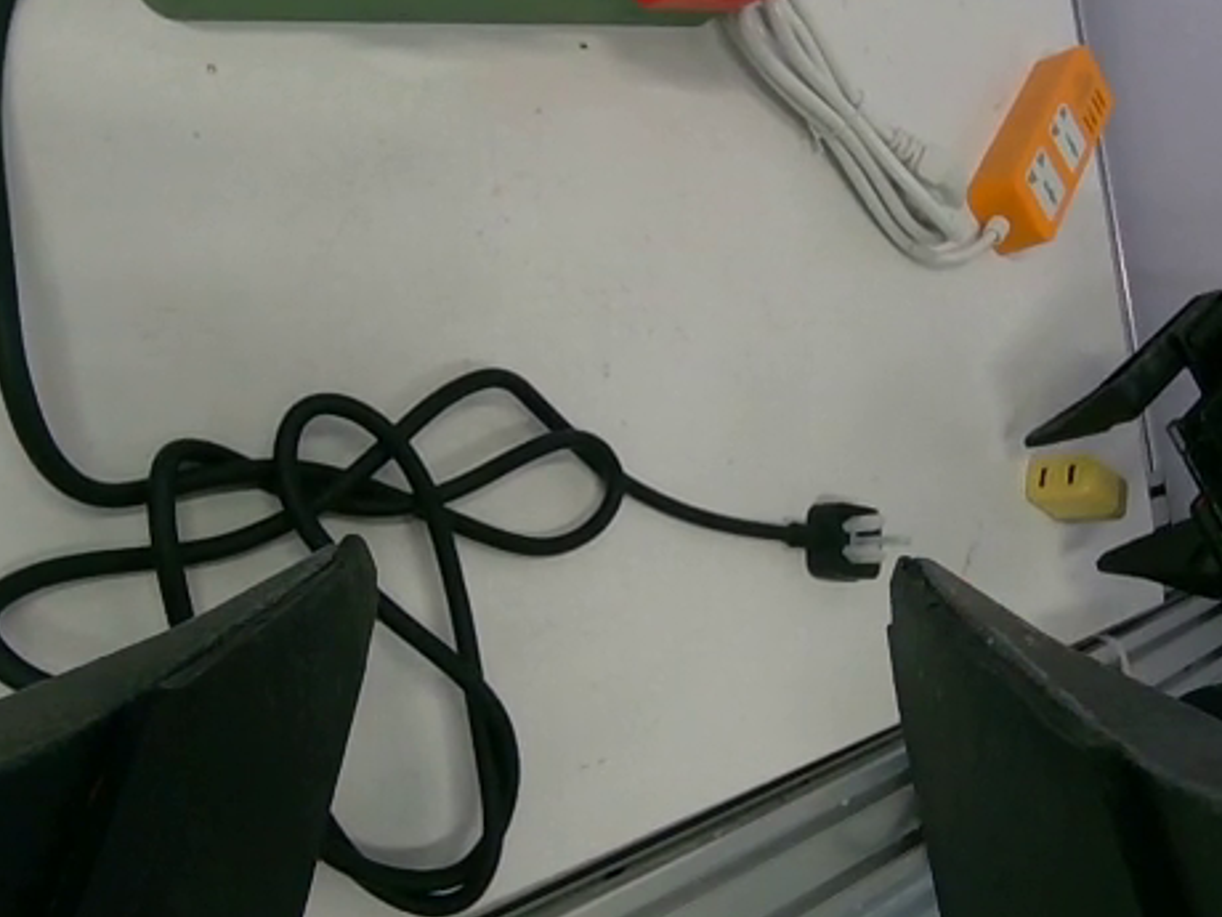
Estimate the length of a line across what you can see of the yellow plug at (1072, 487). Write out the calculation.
Physical span: about 5.6 cm
Endpoints: (1026, 487), (1127, 487)
Apparent span = 1127 - 1026 = 101 px
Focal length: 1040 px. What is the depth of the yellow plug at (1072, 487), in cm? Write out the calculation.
Distance from the camera = focal length * physical span / apparent span = 1040 * 5.6 / 101 = 57.7 cm
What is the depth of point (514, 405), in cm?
37.9
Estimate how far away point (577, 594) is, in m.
0.390
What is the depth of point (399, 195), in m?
0.359
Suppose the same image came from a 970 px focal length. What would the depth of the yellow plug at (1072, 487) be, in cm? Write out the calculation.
Distance from the camera = focal length * physical span / apparent span = 970 * 5.6 / 101 = 53.8 cm
